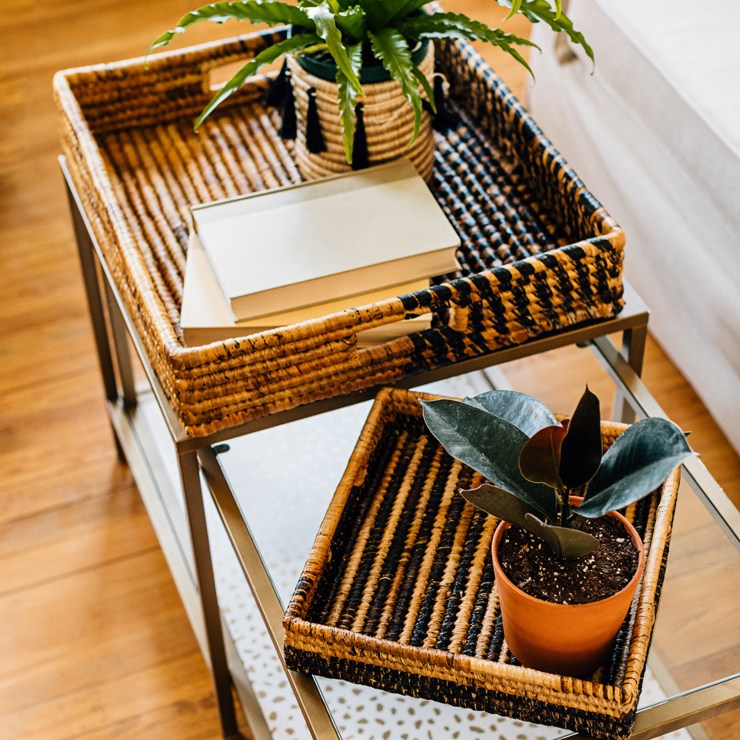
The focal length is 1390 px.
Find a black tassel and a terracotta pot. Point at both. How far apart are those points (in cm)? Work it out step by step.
Black tassel: at (288, 110), depth ~ 146.1 cm
Terracotta pot: at (562, 622), depth ~ 104.9 cm
Gap in the image plane ~ 51.6 cm
Depth gap = 146.1 - 104.9 = 41.2 cm
Distance = sqrt(gap in the image plane**2 + depth gap**2) = sqrt(51.6**2 + 41.2**2) = 66.0 cm
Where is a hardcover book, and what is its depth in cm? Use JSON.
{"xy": [325, 240], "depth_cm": 136.8}
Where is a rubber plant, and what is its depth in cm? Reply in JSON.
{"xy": [554, 462], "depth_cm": 103.0}
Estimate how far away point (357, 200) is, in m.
1.406
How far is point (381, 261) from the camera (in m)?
1.335
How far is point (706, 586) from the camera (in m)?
1.193
